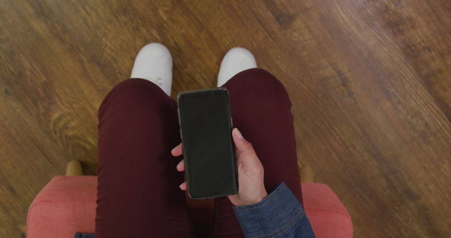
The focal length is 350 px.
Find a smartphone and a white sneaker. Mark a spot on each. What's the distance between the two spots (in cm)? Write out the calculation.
Smartphone: at (207, 143), depth ≈ 50.8 cm
White sneaker: at (154, 66), depth ≈ 75.3 cm
Gap in the image plane ≈ 19.4 cm
Depth gap = 75.3 - 50.8 = 24.5 cm
Total distance = √(gap in the image plane² + depth gap²) = √(19.4² + 24.5²) = 31.3 cm
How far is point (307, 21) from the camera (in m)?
0.808
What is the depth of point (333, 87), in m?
0.818
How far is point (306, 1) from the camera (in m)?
0.805
